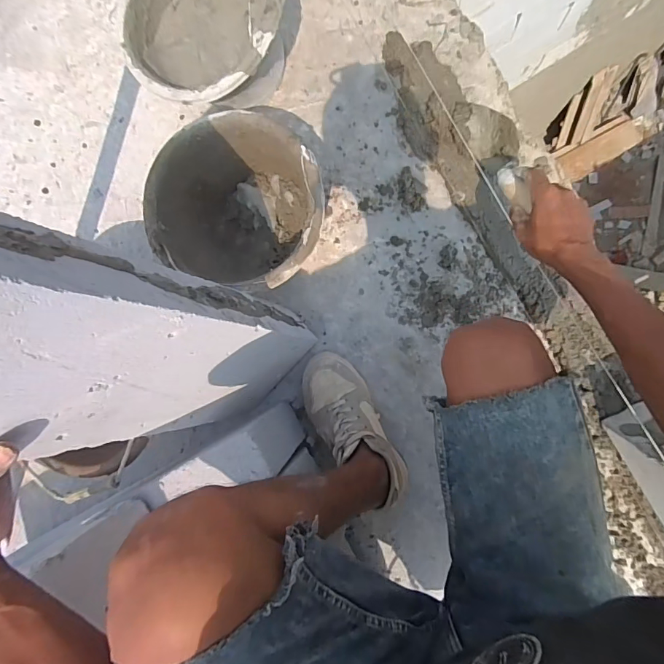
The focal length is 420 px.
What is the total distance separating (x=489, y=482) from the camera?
42.2cm

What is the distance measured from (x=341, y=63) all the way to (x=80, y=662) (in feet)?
2.781

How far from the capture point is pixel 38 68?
83.2 cm

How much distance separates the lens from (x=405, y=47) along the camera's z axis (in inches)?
26.86

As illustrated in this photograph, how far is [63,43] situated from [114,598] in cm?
97.9

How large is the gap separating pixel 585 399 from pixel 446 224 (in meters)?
0.370

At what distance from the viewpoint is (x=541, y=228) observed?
468 millimetres

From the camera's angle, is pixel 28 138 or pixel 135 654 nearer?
pixel 135 654

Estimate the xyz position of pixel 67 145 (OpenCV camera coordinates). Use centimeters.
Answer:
(-51.1, -36.4, 82.9)

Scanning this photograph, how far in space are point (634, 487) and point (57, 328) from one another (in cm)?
81.5

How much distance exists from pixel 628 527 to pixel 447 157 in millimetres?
678

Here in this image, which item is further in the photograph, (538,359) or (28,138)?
(28,138)

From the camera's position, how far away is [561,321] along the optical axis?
672mm

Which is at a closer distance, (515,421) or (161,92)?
(515,421)

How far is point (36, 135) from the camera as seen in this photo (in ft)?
2.764

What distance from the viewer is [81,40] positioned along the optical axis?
0.815 metres

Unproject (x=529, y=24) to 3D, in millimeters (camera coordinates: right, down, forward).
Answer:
(896, -1393, 1802)

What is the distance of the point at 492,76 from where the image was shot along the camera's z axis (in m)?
0.685

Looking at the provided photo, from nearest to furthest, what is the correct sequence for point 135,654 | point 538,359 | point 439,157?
point 135,654 < point 538,359 < point 439,157

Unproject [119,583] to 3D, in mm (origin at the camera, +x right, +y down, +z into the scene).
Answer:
(-141, 167, 299)

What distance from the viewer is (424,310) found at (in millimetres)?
716

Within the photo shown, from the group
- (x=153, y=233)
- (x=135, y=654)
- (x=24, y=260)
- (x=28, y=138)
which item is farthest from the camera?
(x=28, y=138)

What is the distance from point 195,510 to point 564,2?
94.18 inches
